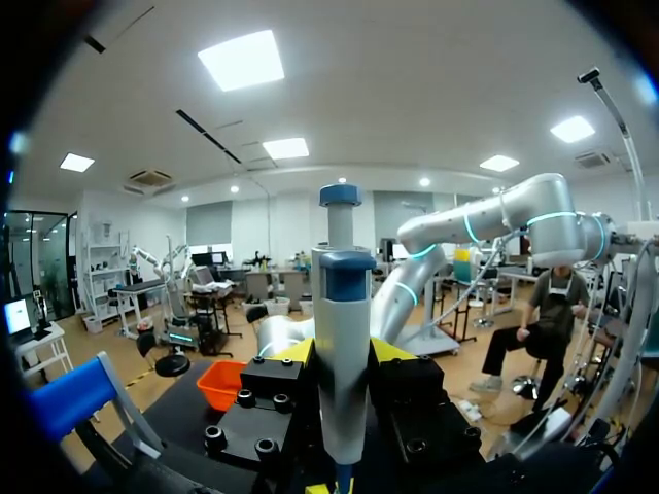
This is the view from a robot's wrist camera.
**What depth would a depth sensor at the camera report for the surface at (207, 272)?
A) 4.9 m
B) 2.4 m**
B) 2.4 m

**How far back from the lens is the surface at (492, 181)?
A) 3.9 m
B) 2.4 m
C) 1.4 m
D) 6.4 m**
A) 3.9 m

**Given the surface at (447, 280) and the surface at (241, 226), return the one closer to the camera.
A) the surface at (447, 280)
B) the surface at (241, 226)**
A) the surface at (447, 280)

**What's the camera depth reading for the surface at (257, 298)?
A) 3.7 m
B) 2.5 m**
A) 3.7 m

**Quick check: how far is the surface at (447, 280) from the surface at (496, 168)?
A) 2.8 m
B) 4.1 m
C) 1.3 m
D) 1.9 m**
A) 2.8 m

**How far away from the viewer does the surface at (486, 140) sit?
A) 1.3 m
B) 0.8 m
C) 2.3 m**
C) 2.3 m

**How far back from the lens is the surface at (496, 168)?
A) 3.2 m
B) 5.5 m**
A) 3.2 m

